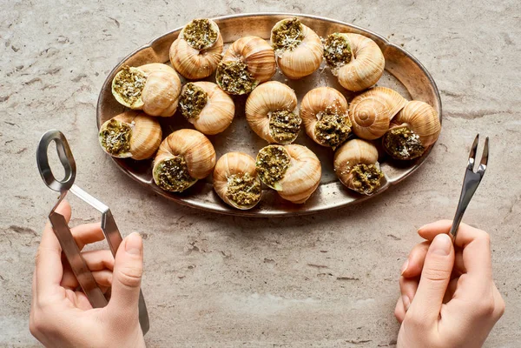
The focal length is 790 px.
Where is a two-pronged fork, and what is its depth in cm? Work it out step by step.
Position in the image: (470, 183)
Edge pixels: (452, 239), (487, 137)
Size in pixels = sqrt((487 - 452)**2 + (239 - 137)**2) = 108 px
Actual size ~ 6.9 cm
Distance from the camera = focal length * actual size / size in pixels = 790 * 6.9 / 108 = 50.5 cm
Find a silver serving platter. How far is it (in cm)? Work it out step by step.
Position in the image: (250, 143)
Edge pixels: (99, 125), (440, 102)
Size in pixels = sqrt((440 - 99)**2 + (125 - 102)**2) = 342 px
Actual size ~ 24.2 cm
Distance from the camera = focal length * actual size / size in pixels = 790 * 24.2 / 342 = 55.9 cm
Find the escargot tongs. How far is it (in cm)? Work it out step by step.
Position in the image: (64, 228)
Edge pixels: (43, 134), (144, 332)
Size in pixels = sqrt((144 - 43)**2 + (332 - 134)**2) = 222 px
Actual size ~ 14.4 cm
Distance from the camera = focal length * actual size / size in pixels = 790 * 14.4 / 222 = 51.2 cm
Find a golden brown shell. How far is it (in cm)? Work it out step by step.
Position in the image: (155, 90)
Edge pixels: (114, 96), (180, 86)
Size in pixels = sqrt((180 - 114)**2 + (96 - 86)**2) = 67 px
Actual size ~ 4.5 cm
Distance from the camera = focal length * actual size / size in pixels = 790 * 4.5 / 67 = 53.1 cm
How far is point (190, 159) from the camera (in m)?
0.532
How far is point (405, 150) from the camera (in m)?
0.537
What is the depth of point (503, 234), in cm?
57.1
